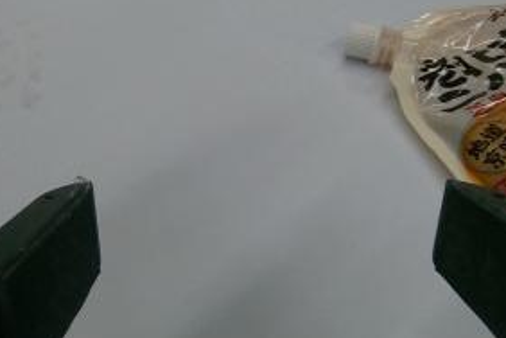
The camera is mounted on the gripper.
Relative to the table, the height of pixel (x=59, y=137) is 0.0cm.
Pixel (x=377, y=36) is 1.6cm above the table.
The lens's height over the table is 15.0cm.
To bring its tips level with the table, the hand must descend 5.2cm.
